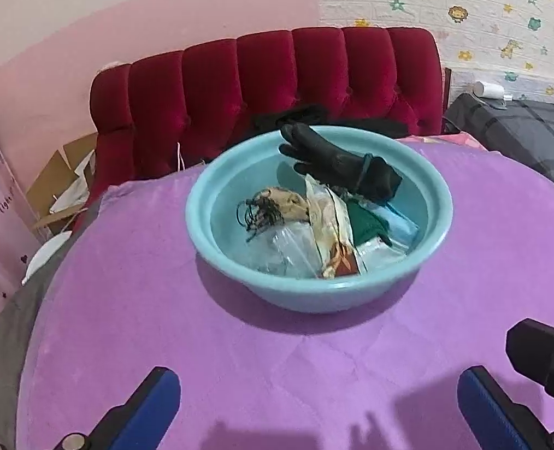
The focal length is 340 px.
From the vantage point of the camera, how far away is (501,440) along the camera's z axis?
6.5 cm

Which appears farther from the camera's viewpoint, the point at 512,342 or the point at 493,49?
the point at 493,49

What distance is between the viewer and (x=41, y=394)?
276 mm

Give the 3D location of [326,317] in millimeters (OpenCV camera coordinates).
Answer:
(49, 93, 325)

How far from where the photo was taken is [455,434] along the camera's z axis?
0.699 ft

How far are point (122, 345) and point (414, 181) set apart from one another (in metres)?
0.375

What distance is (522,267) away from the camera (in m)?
0.327

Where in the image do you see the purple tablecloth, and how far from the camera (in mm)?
(300, 442), 235 mm

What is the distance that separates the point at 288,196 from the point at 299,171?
0.071m

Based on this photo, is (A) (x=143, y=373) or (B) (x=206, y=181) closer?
(A) (x=143, y=373)

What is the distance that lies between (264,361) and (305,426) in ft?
0.244

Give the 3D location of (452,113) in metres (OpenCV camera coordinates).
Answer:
(0.728, -0.506, 1.245)

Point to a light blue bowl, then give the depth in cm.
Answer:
[207, 218], 34.7 cm

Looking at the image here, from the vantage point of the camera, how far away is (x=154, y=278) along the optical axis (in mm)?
387

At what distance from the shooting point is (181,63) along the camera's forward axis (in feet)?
3.281

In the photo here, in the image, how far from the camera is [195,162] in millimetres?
1085

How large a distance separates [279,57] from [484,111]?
0.805 m

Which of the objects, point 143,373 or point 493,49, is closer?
point 143,373

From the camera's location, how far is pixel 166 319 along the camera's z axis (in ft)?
1.127
